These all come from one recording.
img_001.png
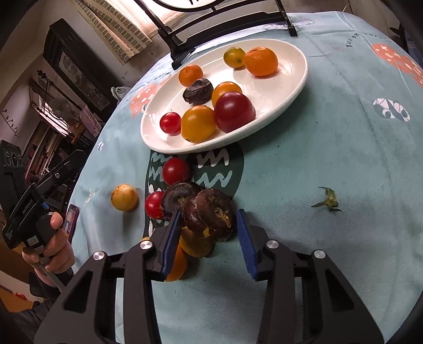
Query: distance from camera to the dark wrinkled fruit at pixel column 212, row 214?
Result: It's 108 mm away.
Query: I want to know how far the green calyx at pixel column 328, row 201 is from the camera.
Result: 93 mm.
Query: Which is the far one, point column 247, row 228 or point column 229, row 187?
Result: Point column 229, row 187, by depth.
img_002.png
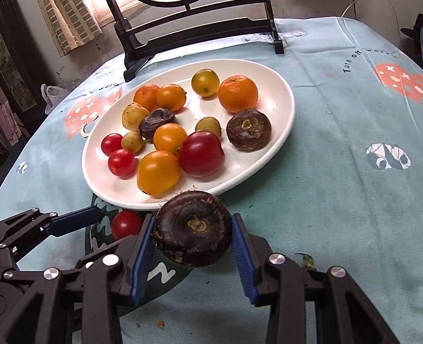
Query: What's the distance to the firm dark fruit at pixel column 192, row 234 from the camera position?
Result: Roughly 105 mm from the viewpoint.
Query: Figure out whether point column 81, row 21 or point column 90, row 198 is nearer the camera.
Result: point column 90, row 198
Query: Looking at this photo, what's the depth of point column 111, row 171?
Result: 204 mm or so.
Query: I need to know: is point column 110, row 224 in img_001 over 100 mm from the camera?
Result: yep
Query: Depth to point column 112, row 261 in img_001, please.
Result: Close to 66 mm.
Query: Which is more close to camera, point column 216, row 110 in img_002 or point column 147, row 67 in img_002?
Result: The closer one is point column 216, row 110 in img_002.
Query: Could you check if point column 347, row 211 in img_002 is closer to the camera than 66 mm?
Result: nope
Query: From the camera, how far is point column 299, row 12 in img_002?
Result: Close to 733 mm.
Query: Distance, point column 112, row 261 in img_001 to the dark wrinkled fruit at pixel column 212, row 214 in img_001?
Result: They're about 70 mm apart.
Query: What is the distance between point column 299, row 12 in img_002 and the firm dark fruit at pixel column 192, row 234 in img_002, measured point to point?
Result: I'd say 1099 mm.
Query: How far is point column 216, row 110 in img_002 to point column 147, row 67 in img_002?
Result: It's about 308 mm.
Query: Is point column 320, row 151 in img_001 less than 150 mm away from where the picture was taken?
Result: yep
